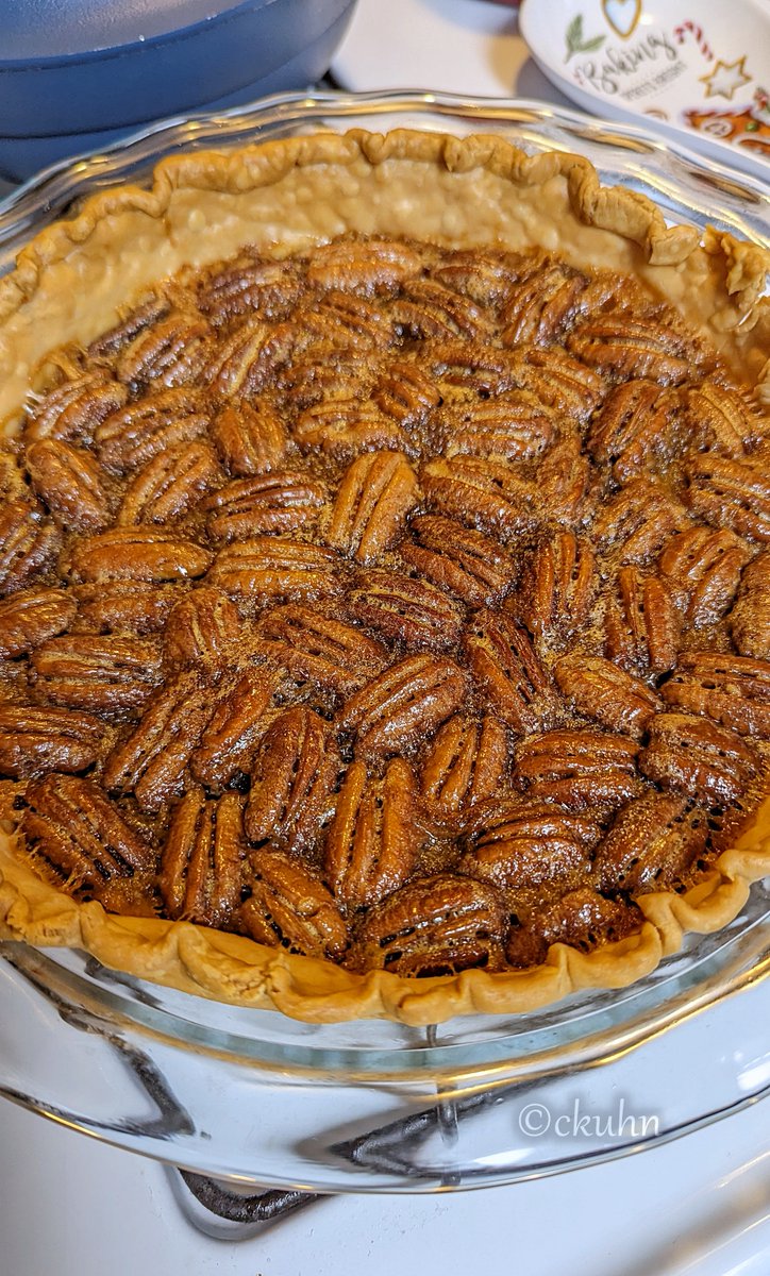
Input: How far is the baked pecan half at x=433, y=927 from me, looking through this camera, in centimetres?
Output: The baked pecan half at x=433, y=927 sits about 28.5 centimetres away.
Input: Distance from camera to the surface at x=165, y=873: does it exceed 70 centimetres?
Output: no
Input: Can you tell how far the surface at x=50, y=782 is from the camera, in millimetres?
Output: Around 308 millimetres.
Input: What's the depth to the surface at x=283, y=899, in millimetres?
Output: 290 millimetres or so.
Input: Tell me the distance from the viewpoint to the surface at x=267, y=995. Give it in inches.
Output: 10.4 inches or so.
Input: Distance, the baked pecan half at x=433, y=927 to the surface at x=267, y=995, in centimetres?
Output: Close to 3.8 centimetres.
